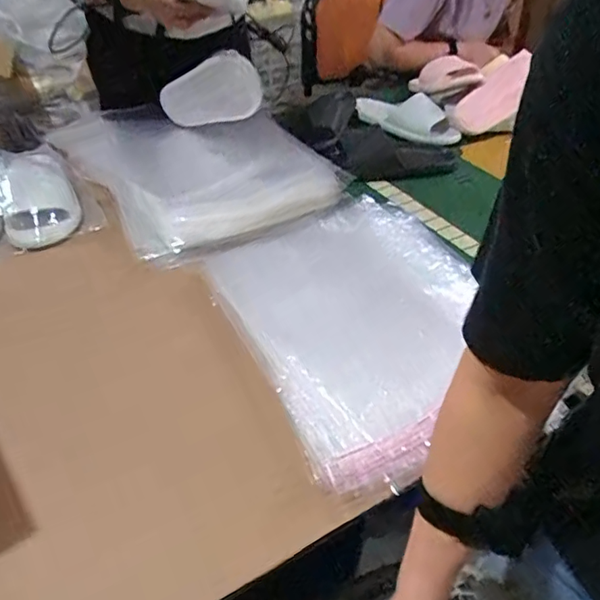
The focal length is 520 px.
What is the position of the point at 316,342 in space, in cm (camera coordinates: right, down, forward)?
(2.3, 5.8, 71.1)

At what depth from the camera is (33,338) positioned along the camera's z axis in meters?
0.735

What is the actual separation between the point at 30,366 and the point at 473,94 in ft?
3.505

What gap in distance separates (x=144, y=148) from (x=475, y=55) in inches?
39.64

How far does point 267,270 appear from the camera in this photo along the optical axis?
81.5cm

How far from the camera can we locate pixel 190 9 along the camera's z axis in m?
0.948

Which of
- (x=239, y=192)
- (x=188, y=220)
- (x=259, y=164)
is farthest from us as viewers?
(x=259, y=164)

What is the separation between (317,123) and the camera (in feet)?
3.575

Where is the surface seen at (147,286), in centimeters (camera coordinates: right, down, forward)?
(-23.2, -2.0, 78.9)

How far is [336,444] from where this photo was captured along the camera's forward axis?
1.778ft

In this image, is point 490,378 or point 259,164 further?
point 259,164

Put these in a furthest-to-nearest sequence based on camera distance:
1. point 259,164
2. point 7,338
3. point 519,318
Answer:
point 259,164
point 7,338
point 519,318

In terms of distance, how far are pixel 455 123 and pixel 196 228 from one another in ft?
2.208

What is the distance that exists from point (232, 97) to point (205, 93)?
5.1 centimetres

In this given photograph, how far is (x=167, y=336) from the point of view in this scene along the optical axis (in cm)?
75.6

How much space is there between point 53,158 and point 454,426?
35.55 inches

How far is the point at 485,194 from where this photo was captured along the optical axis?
1.017 metres

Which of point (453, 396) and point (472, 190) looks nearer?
point (453, 396)

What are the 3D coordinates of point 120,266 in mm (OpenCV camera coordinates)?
(-280, -52, 809)

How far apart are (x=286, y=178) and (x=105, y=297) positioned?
38.6 cm

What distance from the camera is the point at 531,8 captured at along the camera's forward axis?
162.4 cm

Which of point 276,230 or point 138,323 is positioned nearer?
point 138,323

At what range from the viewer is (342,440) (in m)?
0.548
